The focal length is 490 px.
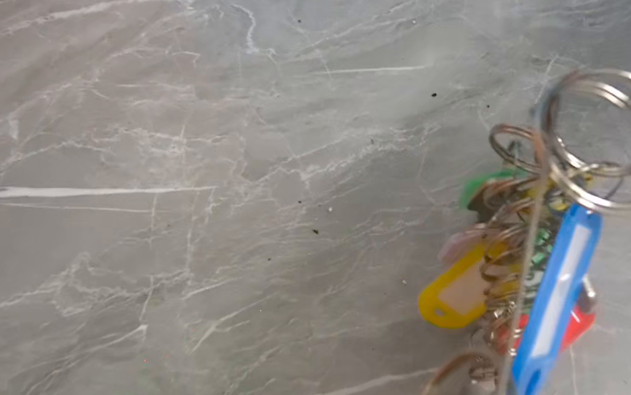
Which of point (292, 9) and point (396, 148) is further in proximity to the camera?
point (292, 9)

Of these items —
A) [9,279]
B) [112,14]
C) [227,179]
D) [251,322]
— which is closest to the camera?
[251,322]

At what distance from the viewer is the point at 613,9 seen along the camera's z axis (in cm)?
23.8

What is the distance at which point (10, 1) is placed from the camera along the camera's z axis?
39.1 cm

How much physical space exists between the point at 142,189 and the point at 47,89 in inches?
3.98

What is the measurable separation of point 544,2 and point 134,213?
24.6cm

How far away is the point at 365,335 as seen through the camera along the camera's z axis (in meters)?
0.22

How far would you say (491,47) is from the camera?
0.837 feet

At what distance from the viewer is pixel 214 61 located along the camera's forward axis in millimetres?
314

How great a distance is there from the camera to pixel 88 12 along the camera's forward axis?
364mm

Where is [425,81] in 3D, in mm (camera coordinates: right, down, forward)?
(60, -59, 261)

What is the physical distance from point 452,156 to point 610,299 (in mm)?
98

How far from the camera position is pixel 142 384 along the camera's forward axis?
251 millimetres

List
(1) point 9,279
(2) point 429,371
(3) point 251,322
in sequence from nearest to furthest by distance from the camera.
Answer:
(2) point 429,371 → (3) point 251,322 → (1) point 9,279

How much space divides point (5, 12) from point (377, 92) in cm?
26.5

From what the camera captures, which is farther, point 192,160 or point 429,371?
point 192,160

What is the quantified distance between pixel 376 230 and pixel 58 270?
16.2 centimetres

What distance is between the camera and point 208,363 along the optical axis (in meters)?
0.24

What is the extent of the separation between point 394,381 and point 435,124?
11.9cm

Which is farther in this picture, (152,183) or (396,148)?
(152,183)

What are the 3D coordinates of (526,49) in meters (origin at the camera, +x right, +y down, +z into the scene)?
(0.114, -0.076, 0.247)

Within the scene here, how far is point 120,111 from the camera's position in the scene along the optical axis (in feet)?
1.05

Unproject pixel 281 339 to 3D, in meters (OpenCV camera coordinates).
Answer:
(-0.012, 0.060, 0.236)
